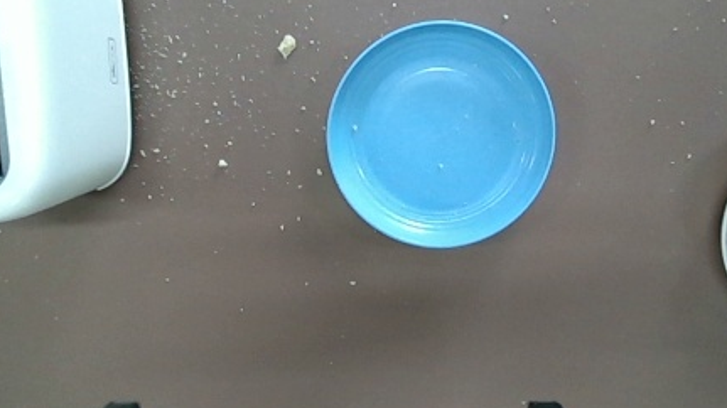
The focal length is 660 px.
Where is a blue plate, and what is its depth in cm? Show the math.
Location: (442, 120)
Opposite edges: (328, 134), (554, 134)
Size in the image = 554 − 328 = 226 px
True size ≈ 19.6 cm
Distance from the camera = focal length × true size ÷ size in the image = 660 × 19.6 ÷ 226 = 57.2 cm
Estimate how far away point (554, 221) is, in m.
0.601
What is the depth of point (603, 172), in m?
0.593
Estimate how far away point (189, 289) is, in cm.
62.0
